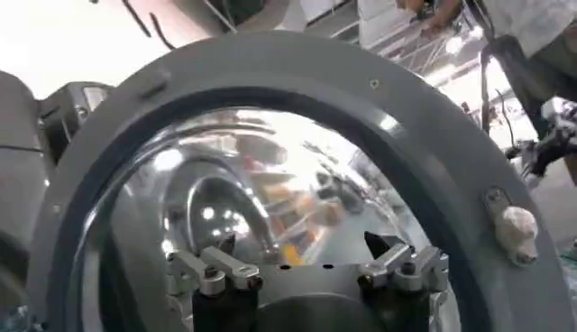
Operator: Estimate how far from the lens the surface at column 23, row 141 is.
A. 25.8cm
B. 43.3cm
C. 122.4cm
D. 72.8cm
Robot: B.
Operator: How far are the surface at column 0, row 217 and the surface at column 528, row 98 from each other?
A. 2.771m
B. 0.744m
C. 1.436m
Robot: C.
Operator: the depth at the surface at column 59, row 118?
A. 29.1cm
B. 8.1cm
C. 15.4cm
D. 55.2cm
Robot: D.
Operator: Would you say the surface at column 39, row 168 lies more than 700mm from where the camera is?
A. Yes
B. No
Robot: B.
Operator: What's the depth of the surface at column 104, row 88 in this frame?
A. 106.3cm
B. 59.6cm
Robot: B.
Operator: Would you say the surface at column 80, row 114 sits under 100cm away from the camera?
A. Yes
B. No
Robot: A.
